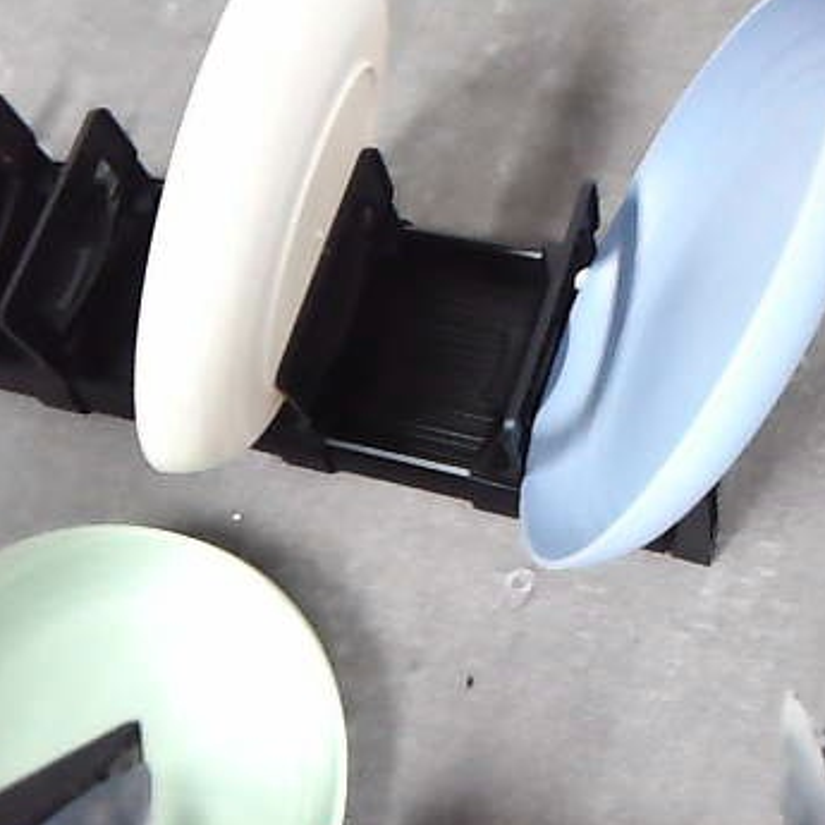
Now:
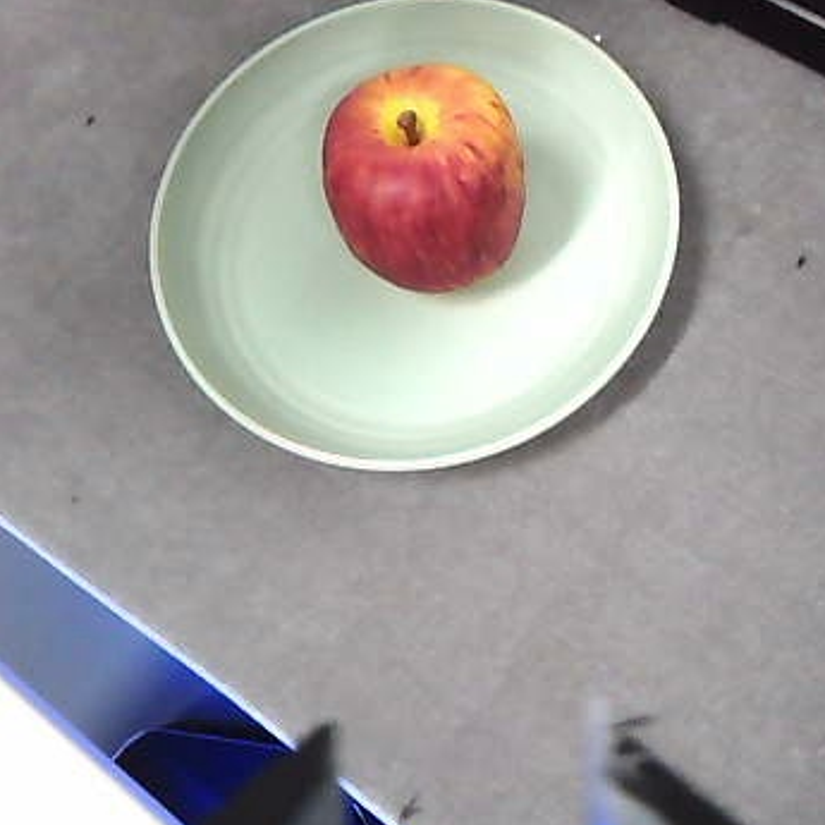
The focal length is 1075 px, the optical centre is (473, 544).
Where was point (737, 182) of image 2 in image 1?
[394, 619]
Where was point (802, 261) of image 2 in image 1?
[470, 682]
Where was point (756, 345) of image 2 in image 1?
[452, 779]
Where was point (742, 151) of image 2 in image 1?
[391, 587]
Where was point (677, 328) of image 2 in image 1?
[380, 783]
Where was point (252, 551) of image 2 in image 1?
out of view
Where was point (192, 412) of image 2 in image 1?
out of view
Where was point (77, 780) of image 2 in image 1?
out of view
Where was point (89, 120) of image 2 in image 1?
out of view
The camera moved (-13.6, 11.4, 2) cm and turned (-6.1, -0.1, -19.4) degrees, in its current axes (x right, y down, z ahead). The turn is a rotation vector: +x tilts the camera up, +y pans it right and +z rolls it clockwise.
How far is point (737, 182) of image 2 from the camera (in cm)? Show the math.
Match in image 1: (394, 619)
Lens distortion: small
With the camera's turn undone = (394, 619) rotated by (6.1, 0.1, 19.4) degrees = (395, 476)
Disparity in x = 395 - 737 = -342 px
Pixels from centre = 395 - 473 = -78 px
Depth = (focal length · move right - pixels from centre · move ahead) / disparity = (1075 · (-13.6) - (-78) · 2) / (-342) = (-14620 - (-156)) / (-342) = -14464 / (-342) = 42.3 cm
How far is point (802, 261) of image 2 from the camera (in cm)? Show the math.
Match in image 1: (470, 682)
Lens distortion: small
With the camera's turn undone = (470, 682) rotated by (6.1, 0.1, 19.4) degrees = (446, 561)
Disparity in x = 446 - 802 = -356 px
Pixels from centre = 446 - 473 = -27 px
Depth = (focal length · move right - pixels from centre · move ahead) / disparity = (1075 · (-13.6) - (-27) · 2) / (-356) = (-14620 - (-54)) / (-356) = -14566 / (-356) = 40.9 cm
